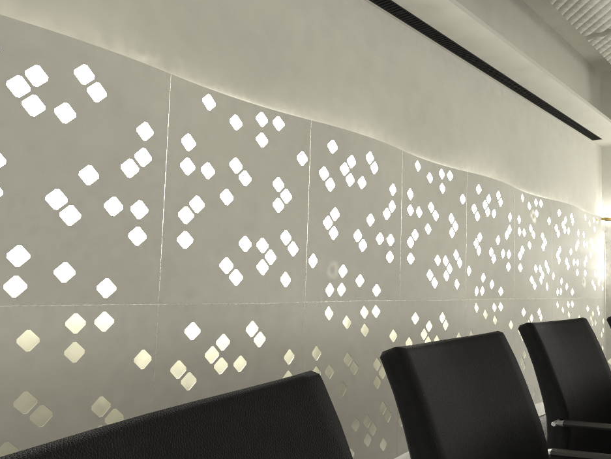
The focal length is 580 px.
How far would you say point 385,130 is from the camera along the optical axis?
254cm

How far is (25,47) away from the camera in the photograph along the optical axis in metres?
1.34

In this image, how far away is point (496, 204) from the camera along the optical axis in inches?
125

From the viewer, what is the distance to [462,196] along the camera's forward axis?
3040mm

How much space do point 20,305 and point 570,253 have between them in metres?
3.89

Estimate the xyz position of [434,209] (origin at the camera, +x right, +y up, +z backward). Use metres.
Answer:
(0.61, 0.10, -2.72)

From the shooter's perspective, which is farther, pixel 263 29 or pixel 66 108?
pixel 263 29

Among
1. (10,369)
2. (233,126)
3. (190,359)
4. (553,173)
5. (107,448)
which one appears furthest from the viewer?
(553,173)

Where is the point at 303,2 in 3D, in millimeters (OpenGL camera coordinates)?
(-7, 847, -2164)

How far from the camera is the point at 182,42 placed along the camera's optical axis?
1.76m

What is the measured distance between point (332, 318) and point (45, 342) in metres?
1.06

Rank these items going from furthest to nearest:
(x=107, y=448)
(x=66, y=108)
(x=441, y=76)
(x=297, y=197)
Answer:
(x=441, y=76)
(x=297, y=197)
(x=66, y=108)
(x=107, y=448)

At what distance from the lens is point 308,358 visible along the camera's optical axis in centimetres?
204

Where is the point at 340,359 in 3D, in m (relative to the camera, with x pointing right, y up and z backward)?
(0.13, -0.49, -2.18)

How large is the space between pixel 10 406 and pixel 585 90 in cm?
467

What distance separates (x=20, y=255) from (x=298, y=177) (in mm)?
951

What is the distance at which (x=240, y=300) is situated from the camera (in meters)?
1.79

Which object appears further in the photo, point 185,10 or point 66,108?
point 185,10

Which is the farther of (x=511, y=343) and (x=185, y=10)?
(x=511, y=343)

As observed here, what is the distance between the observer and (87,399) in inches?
57.0

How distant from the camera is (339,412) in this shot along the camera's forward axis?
2.15 meters

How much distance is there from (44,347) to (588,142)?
14.7 ft

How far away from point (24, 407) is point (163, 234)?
21.4 inches
